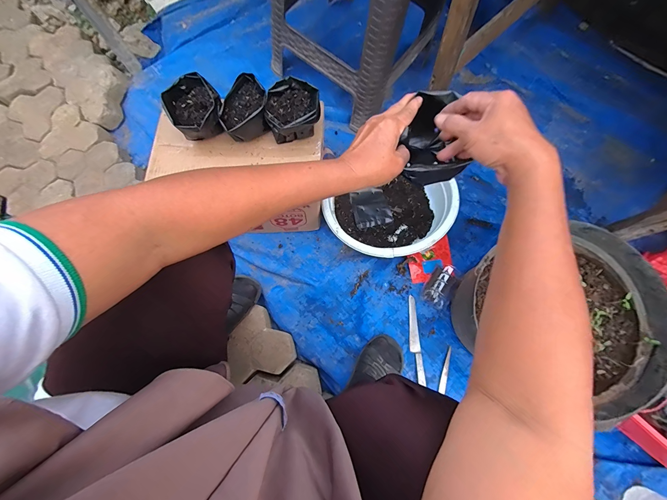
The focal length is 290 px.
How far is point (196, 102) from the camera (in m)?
0.554
